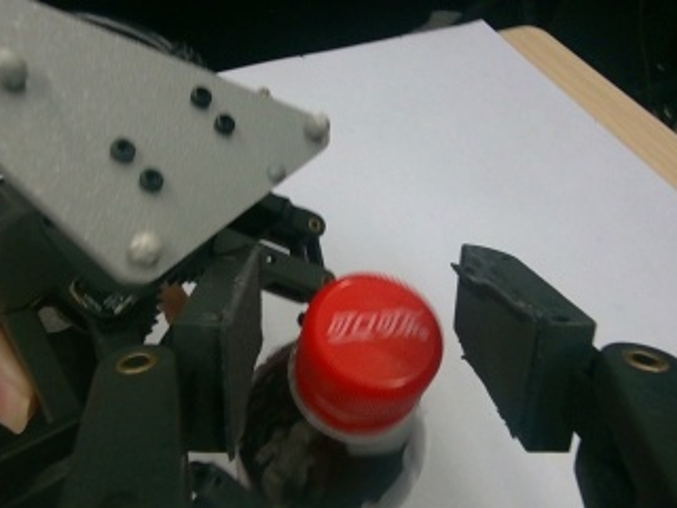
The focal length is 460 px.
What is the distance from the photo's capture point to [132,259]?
0.232ft

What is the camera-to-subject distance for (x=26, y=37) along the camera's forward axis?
0.07 m

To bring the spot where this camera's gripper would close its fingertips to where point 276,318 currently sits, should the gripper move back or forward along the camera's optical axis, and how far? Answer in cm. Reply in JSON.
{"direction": "forward", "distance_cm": 20.1}

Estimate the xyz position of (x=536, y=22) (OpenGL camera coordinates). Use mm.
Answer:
(636, 747, -1500)

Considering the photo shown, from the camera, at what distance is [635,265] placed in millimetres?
370

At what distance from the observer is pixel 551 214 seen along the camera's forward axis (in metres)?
0.39

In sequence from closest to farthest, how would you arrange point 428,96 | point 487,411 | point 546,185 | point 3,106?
point 3,106, point 487,411, point 546,185, point 428,96

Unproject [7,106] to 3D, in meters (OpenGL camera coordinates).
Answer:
(-0.050, 0.022, -0.067)

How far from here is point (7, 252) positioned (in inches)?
4.26

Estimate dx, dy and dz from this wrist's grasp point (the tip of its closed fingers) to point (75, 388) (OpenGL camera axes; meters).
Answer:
(-0.071, -0.028, -0.001)

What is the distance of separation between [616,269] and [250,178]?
363 mm

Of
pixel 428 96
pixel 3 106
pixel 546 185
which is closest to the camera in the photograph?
pixel 3 106

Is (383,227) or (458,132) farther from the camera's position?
(458,132)

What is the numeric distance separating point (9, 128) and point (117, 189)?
0.69 inches

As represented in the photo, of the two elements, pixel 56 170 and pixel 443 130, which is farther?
pixel 443 130

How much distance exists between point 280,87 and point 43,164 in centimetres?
42.4

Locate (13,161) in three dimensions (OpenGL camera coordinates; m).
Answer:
(-0.048, 0.014, -0.066)

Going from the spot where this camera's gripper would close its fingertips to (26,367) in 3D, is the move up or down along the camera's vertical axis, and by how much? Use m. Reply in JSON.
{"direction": "down", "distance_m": 0.022}

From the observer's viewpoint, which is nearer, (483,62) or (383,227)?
(383,227)

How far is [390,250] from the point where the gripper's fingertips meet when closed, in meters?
0.25

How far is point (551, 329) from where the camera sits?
0.234 ft

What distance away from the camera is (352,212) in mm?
376

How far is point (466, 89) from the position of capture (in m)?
0.49

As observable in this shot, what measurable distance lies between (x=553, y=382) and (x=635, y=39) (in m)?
1.69

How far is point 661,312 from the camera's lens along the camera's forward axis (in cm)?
34.6

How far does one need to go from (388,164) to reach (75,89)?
0.35m
